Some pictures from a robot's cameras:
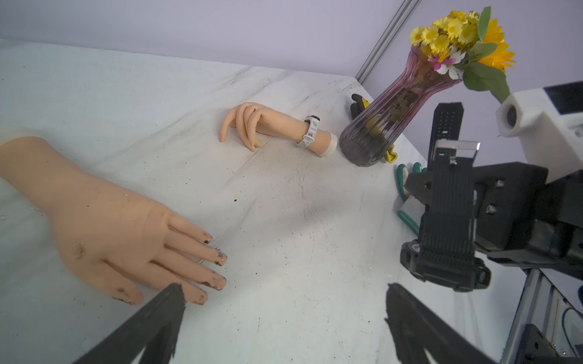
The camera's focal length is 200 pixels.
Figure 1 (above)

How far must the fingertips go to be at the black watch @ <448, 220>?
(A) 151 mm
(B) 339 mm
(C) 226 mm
A
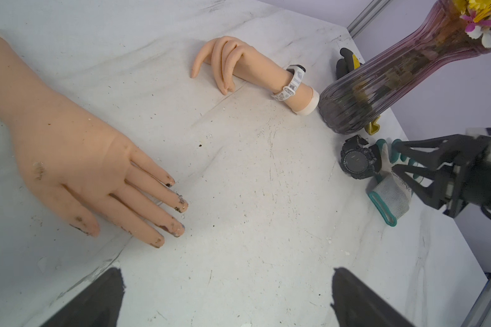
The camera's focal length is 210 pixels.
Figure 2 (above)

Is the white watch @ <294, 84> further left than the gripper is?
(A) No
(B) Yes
A
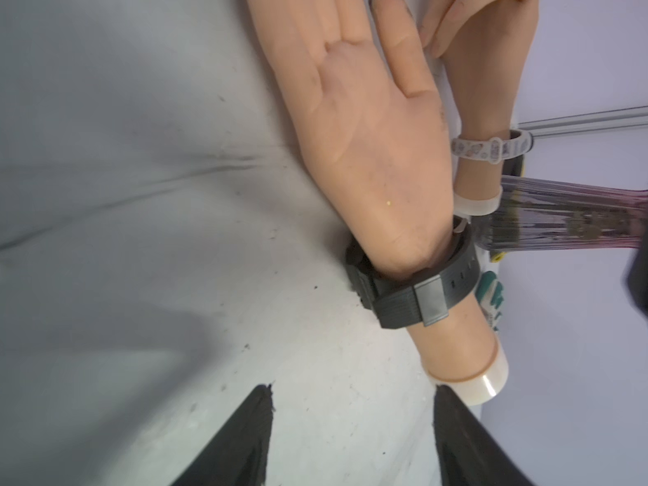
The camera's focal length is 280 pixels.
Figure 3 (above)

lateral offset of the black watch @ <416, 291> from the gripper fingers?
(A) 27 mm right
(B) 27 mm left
A
